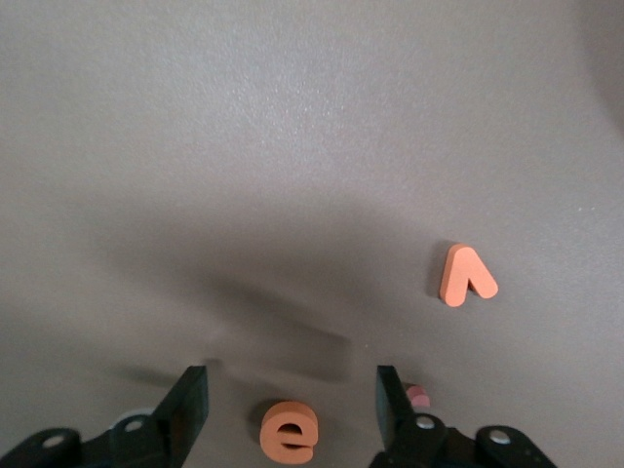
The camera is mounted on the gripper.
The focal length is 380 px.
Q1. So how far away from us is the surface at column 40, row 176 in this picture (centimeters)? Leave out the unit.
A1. 14.5

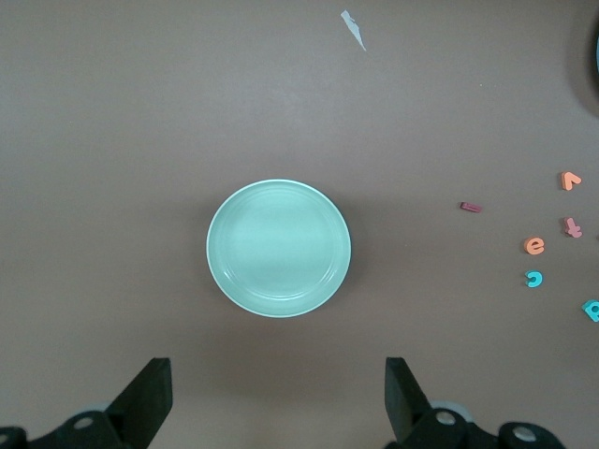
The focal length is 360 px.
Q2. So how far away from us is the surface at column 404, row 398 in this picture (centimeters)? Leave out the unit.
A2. 11.9

